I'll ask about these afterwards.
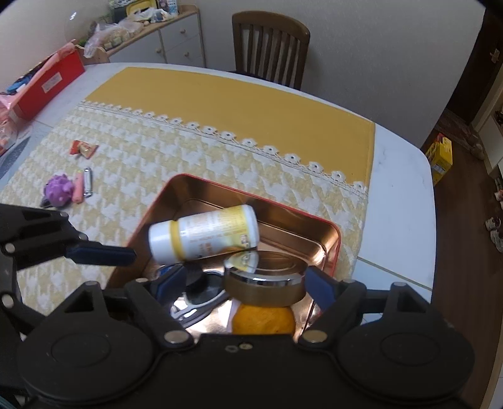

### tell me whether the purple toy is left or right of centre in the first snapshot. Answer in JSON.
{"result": "left"}

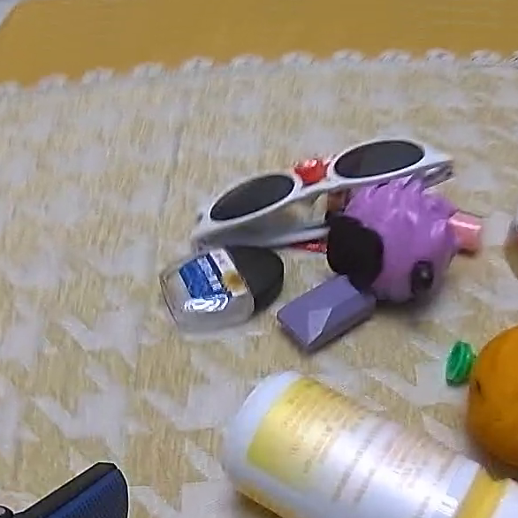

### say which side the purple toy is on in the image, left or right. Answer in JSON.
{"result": "right"}

